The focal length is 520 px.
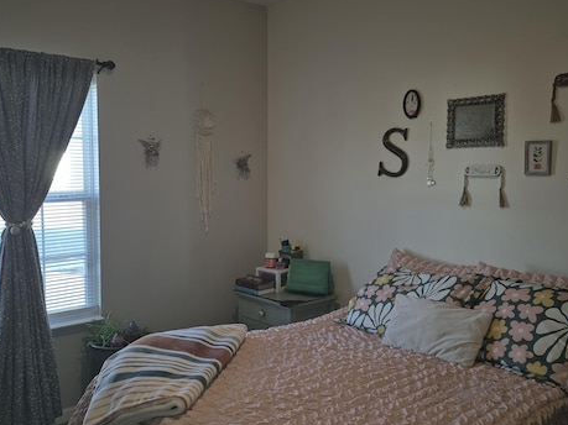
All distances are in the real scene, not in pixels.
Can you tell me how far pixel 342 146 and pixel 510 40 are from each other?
4.10 feet

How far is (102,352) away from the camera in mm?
3053

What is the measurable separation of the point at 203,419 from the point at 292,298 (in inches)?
67.2

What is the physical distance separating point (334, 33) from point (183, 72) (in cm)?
108

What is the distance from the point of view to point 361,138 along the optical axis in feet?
11.4

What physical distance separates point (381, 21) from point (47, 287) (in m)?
2.64

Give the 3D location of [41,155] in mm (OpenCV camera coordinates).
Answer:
(-1369, -325, 2884)

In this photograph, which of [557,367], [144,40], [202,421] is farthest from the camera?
[144,40]

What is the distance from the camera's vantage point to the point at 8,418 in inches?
110

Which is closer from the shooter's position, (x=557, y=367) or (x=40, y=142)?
(x=557, y=367)

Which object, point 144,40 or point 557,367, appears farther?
point 144,40

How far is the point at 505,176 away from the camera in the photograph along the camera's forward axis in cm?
279

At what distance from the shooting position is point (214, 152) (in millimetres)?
3762

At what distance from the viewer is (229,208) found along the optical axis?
12.8ft

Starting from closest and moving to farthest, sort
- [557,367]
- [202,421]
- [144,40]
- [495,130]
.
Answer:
1. [202,421]
2. [557,367]
3. [495,130]
4. [144,40]

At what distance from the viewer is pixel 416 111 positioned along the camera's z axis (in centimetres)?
314

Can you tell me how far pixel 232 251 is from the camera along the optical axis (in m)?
3.95

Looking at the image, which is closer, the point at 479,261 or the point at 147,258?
the point at 479,261

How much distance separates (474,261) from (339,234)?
3.23 feet

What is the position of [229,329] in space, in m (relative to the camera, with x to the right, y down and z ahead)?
(-0.27, 0.58, 2.59)

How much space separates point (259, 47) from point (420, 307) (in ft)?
7.88

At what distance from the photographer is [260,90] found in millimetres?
4029

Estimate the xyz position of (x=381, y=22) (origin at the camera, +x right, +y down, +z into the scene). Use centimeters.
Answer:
(62, -121, 329)
